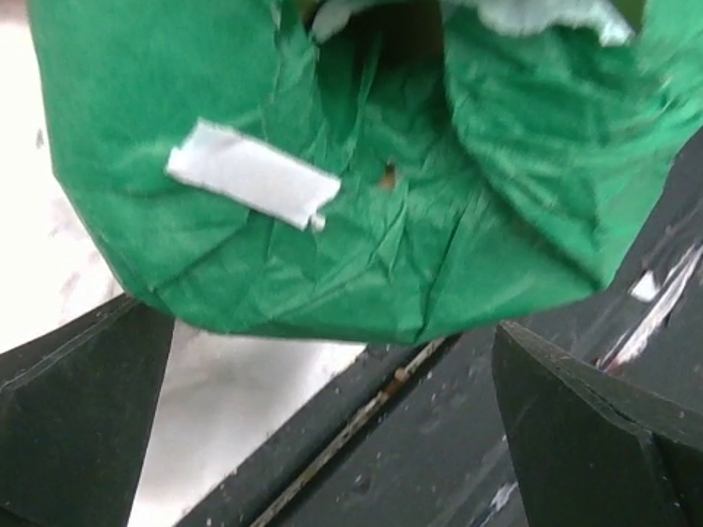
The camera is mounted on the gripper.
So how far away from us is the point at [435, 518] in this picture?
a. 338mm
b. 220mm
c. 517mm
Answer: b
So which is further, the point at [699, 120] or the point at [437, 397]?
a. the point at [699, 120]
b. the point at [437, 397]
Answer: b
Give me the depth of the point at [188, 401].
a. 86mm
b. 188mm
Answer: b
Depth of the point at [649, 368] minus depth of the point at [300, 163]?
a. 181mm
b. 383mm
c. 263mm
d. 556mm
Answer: a
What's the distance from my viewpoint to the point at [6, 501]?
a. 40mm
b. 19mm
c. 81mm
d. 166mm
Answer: c
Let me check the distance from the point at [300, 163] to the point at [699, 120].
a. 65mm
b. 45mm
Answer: a
